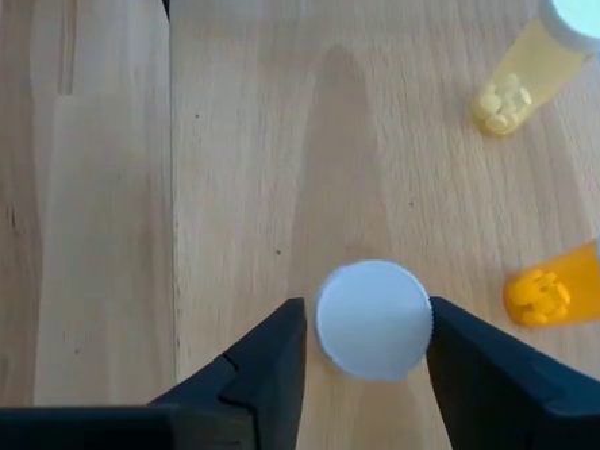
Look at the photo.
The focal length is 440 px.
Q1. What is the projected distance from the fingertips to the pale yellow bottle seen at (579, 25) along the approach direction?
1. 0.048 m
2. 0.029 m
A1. 1

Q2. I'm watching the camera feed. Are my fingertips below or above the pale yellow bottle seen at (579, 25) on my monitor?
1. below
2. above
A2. 1

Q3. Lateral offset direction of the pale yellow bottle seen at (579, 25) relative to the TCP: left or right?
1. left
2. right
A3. 2

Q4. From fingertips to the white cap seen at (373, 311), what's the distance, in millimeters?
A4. 15 mm.

